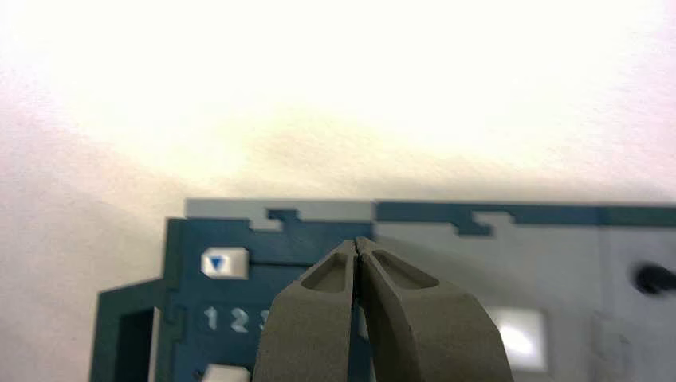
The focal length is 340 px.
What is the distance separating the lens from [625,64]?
233 millimetres

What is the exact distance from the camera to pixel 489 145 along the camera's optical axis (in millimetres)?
241

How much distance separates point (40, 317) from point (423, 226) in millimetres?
327

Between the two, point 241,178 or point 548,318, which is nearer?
point 548,318

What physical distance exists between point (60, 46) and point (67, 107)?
6.2cm

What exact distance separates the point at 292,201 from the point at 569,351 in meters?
0.138

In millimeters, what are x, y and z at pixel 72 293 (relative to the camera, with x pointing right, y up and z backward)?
(-220, -85, -280)

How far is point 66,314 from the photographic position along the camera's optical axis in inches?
10.97

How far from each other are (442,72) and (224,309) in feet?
0.714

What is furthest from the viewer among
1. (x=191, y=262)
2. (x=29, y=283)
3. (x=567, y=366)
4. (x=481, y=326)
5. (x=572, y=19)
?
(x=29, y=283)

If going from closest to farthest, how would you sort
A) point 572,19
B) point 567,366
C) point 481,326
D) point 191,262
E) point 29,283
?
point 481,326, point 567,366, point 191,262, point 572,19, point 29,283

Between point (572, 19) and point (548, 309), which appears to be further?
point (572, 19)

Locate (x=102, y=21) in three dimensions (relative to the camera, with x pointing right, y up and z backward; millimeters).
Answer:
(-214, 157, -308)

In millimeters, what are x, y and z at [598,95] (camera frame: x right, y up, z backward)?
(183, 68, -234)

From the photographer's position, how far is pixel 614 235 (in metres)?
0.144

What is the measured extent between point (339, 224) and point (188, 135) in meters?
0.181

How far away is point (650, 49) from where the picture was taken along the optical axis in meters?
0.232

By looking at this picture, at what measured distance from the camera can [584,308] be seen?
0.469ft

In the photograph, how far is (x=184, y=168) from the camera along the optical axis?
0.909ft

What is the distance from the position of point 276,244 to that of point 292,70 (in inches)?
6.39

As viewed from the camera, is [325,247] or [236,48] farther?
[236,48]

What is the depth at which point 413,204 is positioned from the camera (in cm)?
15.9

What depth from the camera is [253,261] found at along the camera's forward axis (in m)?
0.168
